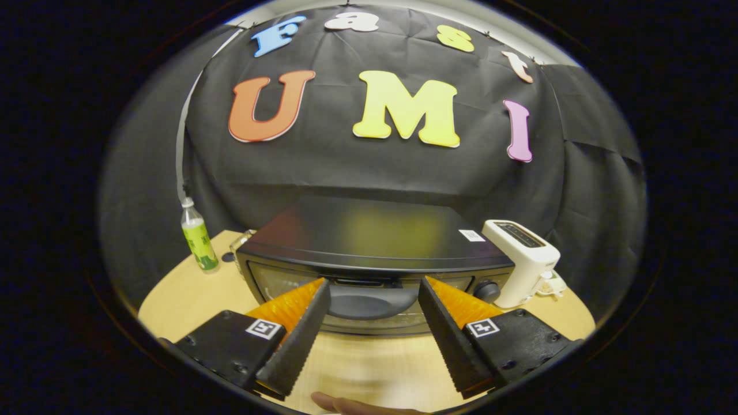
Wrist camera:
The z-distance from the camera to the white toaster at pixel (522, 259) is 25 centimetres.
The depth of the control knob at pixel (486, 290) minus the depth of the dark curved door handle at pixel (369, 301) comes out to 3 centimetres.
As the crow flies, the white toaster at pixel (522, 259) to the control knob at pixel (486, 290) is 15 centimetres.
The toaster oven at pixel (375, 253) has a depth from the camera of 18 centimetres.
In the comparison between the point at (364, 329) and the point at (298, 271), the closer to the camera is the point at (298, 271).
